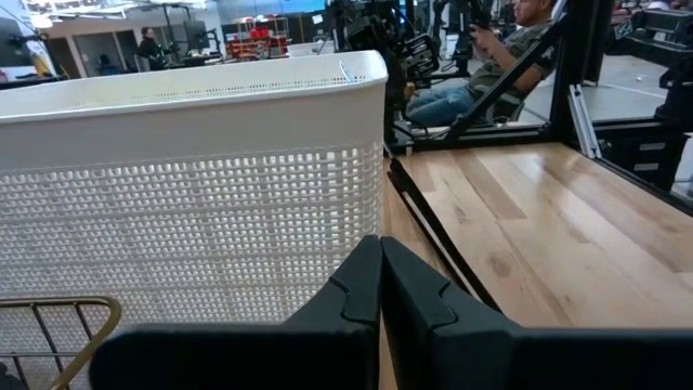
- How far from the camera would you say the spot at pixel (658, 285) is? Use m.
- about 0.295 metres
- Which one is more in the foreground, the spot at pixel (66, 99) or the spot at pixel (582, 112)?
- the spot at pixel (66, 99)
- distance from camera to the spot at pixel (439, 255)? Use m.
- about 0.359 metres
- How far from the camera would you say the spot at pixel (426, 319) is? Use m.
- about 0.062 metres
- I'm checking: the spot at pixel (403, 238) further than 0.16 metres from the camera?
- yep
